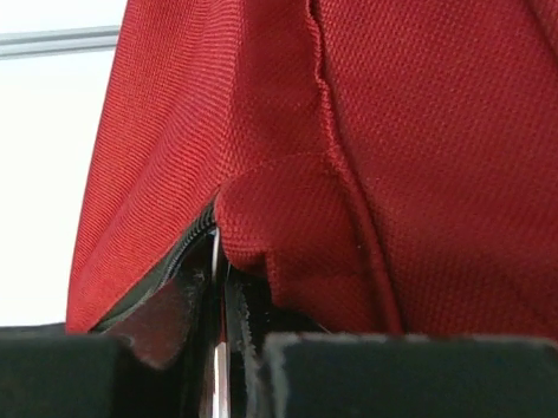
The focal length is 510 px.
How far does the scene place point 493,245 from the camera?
113 mm

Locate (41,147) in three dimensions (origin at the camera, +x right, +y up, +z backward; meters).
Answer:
(-0.372, 0.097, -0.764)

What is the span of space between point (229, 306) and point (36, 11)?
0.803 metres

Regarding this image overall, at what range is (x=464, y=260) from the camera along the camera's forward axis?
0.367 ft

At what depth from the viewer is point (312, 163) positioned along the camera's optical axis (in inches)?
4.61

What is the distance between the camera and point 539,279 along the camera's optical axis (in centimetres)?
11.1

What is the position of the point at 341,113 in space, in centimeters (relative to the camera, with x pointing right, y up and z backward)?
(1.5, 2.3, -12.6)

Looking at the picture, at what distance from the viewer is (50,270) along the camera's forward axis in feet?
2.367

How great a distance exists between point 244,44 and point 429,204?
0.061m

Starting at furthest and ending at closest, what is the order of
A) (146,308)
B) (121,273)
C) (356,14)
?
(121,273) → (356,14) → (146,308)

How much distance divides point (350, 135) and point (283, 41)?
3.2 centimetres

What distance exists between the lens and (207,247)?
11.7 cm

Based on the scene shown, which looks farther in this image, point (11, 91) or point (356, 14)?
point (11, 91)

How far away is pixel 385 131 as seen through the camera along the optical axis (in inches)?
4.86

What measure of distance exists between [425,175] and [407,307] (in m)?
0.030

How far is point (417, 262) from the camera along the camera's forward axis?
0.112m

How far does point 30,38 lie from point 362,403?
904 mm

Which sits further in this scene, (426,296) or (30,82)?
(30,82)

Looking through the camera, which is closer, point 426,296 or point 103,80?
point 426,296

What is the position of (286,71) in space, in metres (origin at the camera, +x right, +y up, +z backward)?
(0.002, 0.035, -0.130)

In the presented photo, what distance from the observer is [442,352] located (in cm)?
3.5

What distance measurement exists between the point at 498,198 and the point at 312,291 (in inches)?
1.85

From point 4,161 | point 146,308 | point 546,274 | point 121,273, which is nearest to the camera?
point 146,308
